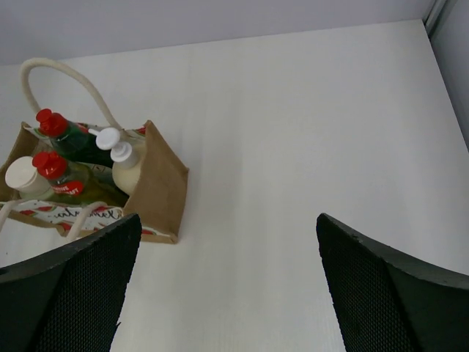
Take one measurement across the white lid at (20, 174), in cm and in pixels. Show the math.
Real size ≈ 5.2 cm
Edges: (13, 162), (33, 193)
Size in pixels = √((33 − 13)² + (193 − 162)²) = 37 px
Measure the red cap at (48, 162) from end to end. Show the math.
Real size ≈ 3.4 cm
Edges: (39, 153), (61, 175)
Size in pixels = √((61 − 39)² + (175 − 153)²) = 31 px
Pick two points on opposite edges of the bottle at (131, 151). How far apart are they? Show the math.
Real size ≈ 4.6 cm
Edges: (113, 160), (144, 145)
Size in pixels = √((144 − 113)² + (160 − 145)²) = 34 px
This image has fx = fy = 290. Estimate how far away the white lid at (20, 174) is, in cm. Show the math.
Distance from the camera = focal length × real size ÷ size in pixels = 290 × 5.2 ÷ 37 = 40.8 cm
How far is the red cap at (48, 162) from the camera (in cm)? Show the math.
Distance from the camera = focal length × real size ÷ size in pixels = 290 × 3.4 ÷ 31 = 31.8 cm
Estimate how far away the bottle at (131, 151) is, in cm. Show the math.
Distance from the camera = focal length × real size ÷ size in pixels = 290 × 4.6 ÷ 34 = 39.2 cm
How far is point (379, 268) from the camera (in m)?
0.09
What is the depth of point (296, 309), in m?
0.40
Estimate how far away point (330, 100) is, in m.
0.54
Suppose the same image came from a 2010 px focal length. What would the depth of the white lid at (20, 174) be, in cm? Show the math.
Distance from the camera = focal length × real size ÷ size in pixels = 2010 × 5.2 ÷ 37 = 282.5 cm
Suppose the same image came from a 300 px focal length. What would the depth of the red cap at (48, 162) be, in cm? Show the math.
Distance from the camera = focal length × real size ÷ size in pixels = 300 × 3.4 ÷ 31 = 32.9 cm
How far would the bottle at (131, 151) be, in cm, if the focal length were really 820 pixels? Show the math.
Distance from the camera = focal length × real size ÷ size in pixels = 820 × 4.6 ÷ 34 = 110.9 cm
